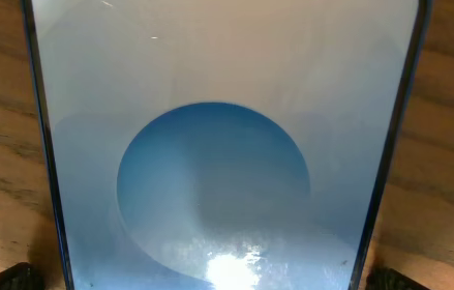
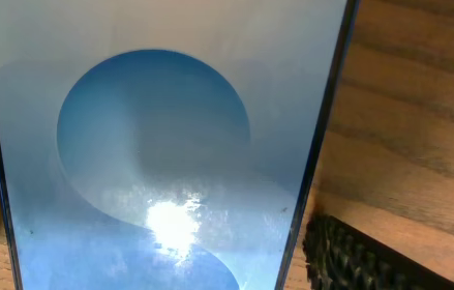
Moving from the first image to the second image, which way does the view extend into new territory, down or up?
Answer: Down
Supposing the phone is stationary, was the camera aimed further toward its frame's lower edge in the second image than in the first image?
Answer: Yes
